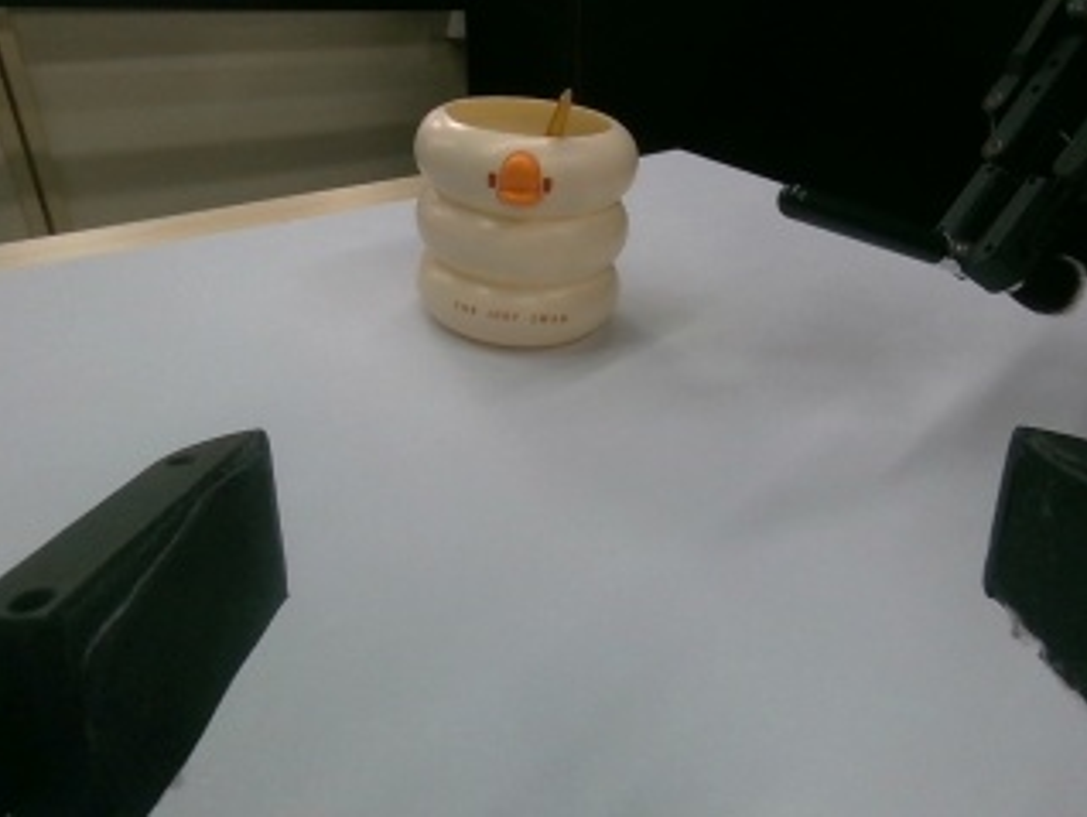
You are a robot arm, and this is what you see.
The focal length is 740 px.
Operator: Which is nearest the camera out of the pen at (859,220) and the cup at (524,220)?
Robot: The pen
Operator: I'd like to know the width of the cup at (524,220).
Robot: 10 cm
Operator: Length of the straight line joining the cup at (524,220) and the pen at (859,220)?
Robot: 14 cm
